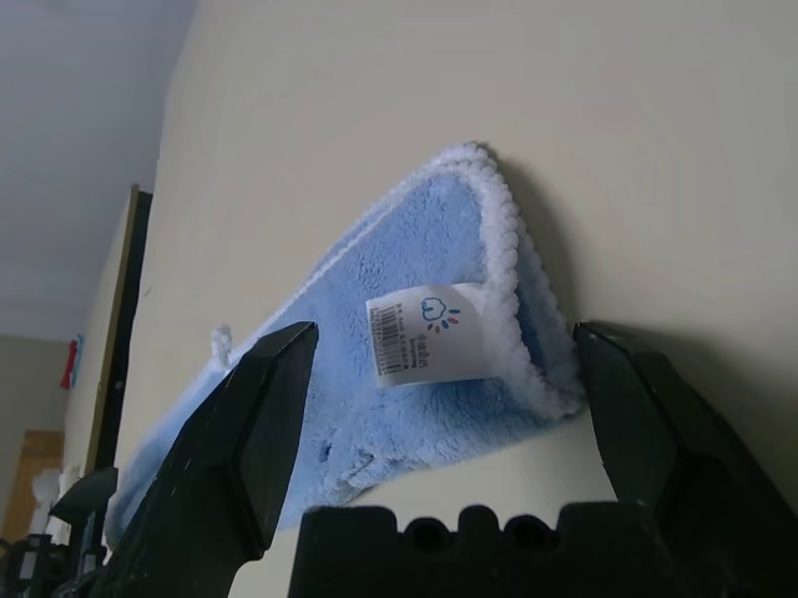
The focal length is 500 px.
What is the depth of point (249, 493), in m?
0.081
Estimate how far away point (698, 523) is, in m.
0.076
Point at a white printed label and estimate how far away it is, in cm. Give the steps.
Position in the image: (429, 334)
Edges: (373, 343), (483, 327)
Size in the image = sqrt((483 - 373)^2 + (343 - 327)^2) = 111 px
Real size: about 2.5 cm
Depth = focal length * real size / size in the image = 500 * 2.5 / 111 = 11.3 cm
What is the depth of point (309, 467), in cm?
16.2
